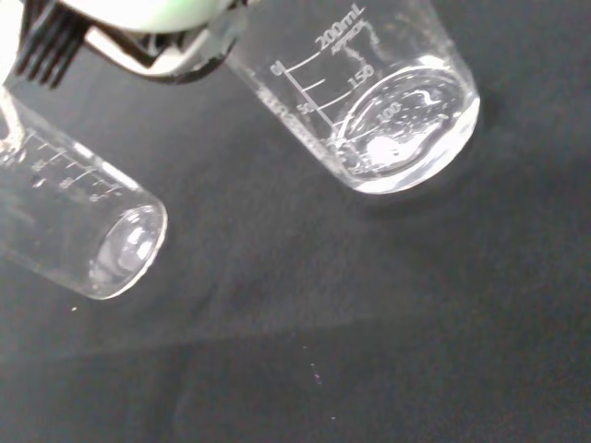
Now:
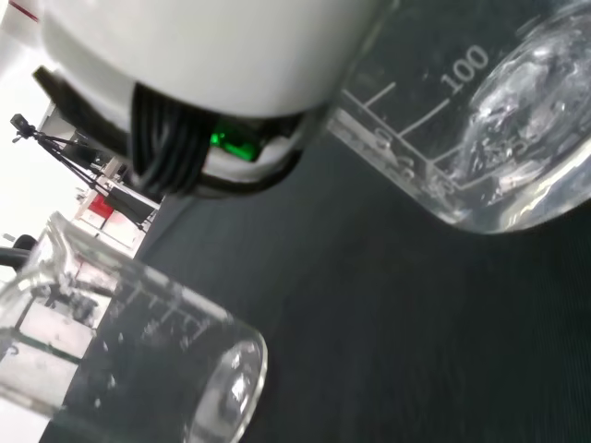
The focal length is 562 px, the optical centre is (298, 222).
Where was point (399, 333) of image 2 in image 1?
[270, 229]
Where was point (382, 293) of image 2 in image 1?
[262, 198]
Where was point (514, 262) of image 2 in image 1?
[348, 202]
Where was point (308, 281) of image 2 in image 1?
[205, 170]
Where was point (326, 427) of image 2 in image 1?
[211, 281]
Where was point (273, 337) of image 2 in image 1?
[172, 208]
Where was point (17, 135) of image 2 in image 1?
out of view
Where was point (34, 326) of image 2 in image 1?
out of view
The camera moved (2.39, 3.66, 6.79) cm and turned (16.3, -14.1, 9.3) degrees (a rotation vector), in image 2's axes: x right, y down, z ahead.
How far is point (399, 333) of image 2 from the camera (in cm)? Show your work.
In image 1: (270, 229)
Lens distortion: small
Corrected for the turn = (270, 229) rotated by (-16.3, 14.1, -9.3) degrees = (427, 389)
Shift in y = 389 - 333 = 56 px
Pixels from centre = 389 - 222 = 167 px
Depth = (focal length * move down - pixels from centre * move ahead) / shift = (562 * 3.66 - 167 * 6.79) / 56 = (2056.92 - 1133.93) / 56 = 922.99 / 56 = 16.5 cm
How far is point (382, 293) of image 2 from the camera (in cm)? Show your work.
In image 1: (262, 198)
Lens distortion: small
Corrected for the turn = (262, 198) rotated by (-16.3, 14.1, -9.3) degrees = (413, 356)
Shift in y = 356 - 293 = 63 px
Pixels from centre = 356 - 222 = 134 px
Depth = (focal length * move down - pixels from centre * move ahead) / shift = (562 * 3.66 - 134 * 6.79) / 63 = (2056.92 - 909.86) / 63 = 1147.06 / 63 = 18.2 cm
